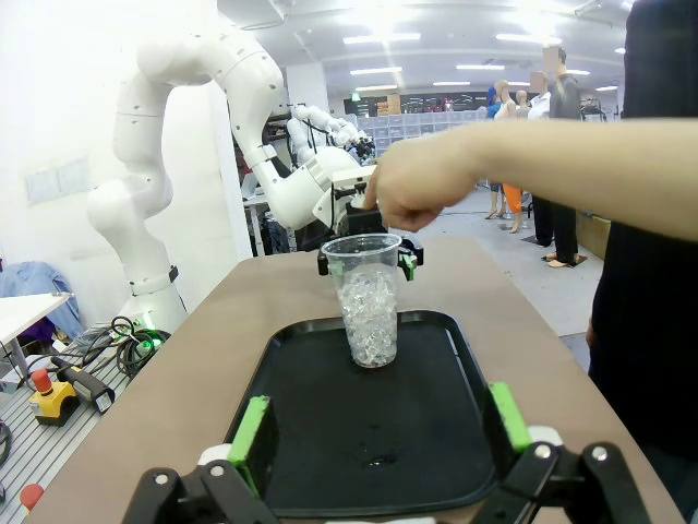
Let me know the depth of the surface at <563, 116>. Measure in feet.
about 8.0 ft
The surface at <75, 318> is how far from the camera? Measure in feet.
about 6.7 ft
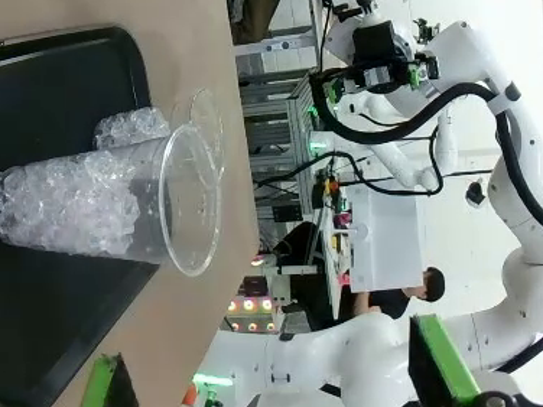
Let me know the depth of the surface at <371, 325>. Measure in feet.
about 3.1 ft
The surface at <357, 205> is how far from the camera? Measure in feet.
about 9.1 ft
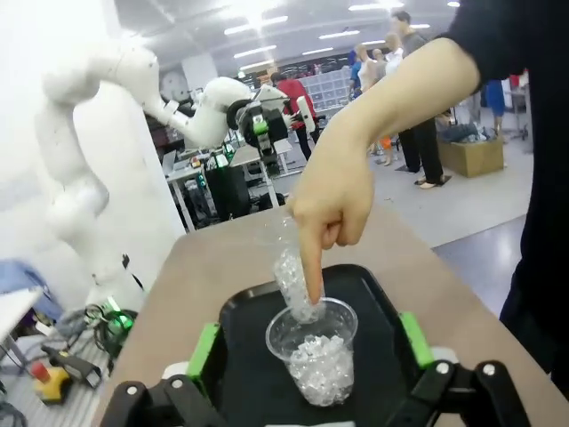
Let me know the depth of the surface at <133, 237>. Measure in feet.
about 6.1 ft
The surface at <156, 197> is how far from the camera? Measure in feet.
about 5.9 ft
